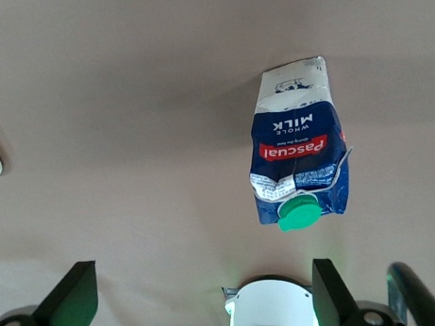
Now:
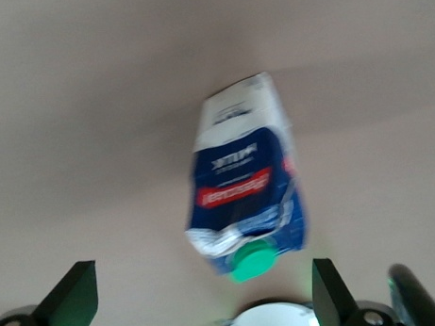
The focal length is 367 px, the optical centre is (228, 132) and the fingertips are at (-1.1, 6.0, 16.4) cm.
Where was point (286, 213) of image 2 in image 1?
[337, 177]
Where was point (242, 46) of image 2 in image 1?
[308, 28]
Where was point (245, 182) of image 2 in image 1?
[303, 144]
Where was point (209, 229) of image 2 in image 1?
[266, 177]
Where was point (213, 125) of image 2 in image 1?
[274, 94]
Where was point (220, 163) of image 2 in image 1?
[280, 126]
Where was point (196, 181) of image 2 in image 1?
[256, 137]
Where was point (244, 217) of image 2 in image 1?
[302, 171]
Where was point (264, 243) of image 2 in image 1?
[314, 199]
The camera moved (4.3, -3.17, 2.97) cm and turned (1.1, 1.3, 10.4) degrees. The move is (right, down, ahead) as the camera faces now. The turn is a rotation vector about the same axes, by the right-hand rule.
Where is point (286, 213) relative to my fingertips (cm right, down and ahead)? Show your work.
Same point in image 1: (337, 177)
Lens distortion: small
Without the rotation = (337, 177) rotated by (-1.1, -1.3, -10.4) degrees = (335, 164)
Disparity in x = 335 - 286 = 49 px
Pixels from centre = 335 - 228 = 107 px
Depth = (focal length · move right - pixels from centre · move ahead) / disparity = (367 · 4.3 - 107 · 2.97) / 49 = (1578.1 - 317.79) / 49 = 1260.31 / 49 = 25.7 cm
Right of the camera = (x - centre x) · depth / focal length = (286 - 228) · 25.7 / 367 = 4.1 cm
Down from the camera = (y - centre y) · depth / focal length = (213 - 132) · 25.7 / 367 = 5.7 cm
Offset = (right, down, depth) - fingertips = (4.1, 5.7, 25.7) - (-1.1, 6.0, 16.4) = (5.2, -0.3, 9.3) cm
Between the fingers? no
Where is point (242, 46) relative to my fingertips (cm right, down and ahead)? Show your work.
Same point in image 1: (308, 28)
Lens distortion: small
Without the rotation = (308, 28) rotated by (-1.1, -1.3, -10.4) degrees = (280, 24)
Disparity in x = 280 - 242 = 38 px
Pixels from centre = 280 - 228 = 52 px
Depth = (focal length · move right - pixels from centre · move ahead) / disparity = (367 · 4.3 - 52 · 2.97) / 38 = (1578.1 - 154.44) / 38 = 1423.66 / 38 = 37.5 cm
Right of the camera = (x - centre x) · depth / focal length = (242 - 228) · 37.5 / 367 = 1.4 cm
Down from the camera = (y - centre y) · depth / focal length = (46 - 132) · 37.5 / 367 = -8.8 cm
Offset = (right, down, depth) - fingertips = (1.4, -8.8, 37.5) - (-1.1, 6.0, 16.4) = (2.5, -14.8, 21.1) cm
Between the fingers? no
